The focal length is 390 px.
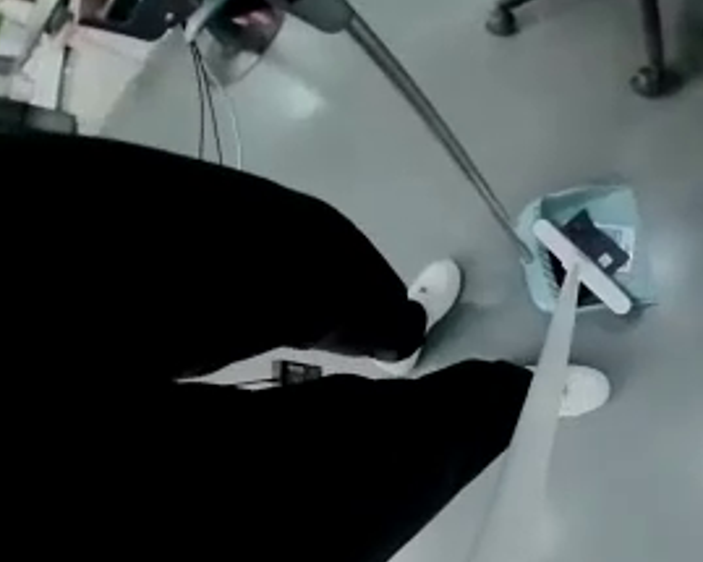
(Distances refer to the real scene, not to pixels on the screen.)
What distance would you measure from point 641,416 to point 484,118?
30.47 inches

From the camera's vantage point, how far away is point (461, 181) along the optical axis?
3.149ft

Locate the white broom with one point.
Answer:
(505, 508)

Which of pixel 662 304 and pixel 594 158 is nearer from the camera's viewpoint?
pixel 662 304

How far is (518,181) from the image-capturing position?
2.872 feet

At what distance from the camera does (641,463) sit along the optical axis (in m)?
0.583

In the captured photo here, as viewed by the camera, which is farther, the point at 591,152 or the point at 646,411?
the point at 591,152

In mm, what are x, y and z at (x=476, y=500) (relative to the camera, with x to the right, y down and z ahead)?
(278, 491, 769)

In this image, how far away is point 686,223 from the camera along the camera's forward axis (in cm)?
64.9

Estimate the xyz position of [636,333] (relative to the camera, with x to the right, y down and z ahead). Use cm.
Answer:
(55.3, 6.7, 65.6)

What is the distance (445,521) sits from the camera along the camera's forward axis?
0.802 metres

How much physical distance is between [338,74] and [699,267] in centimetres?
112.6

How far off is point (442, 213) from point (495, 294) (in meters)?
0.243

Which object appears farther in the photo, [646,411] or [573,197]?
[573,197]

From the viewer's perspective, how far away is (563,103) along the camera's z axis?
855mm

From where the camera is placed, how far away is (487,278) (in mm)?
872

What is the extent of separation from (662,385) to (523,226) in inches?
16.86

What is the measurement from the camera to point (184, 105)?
180.8 cm
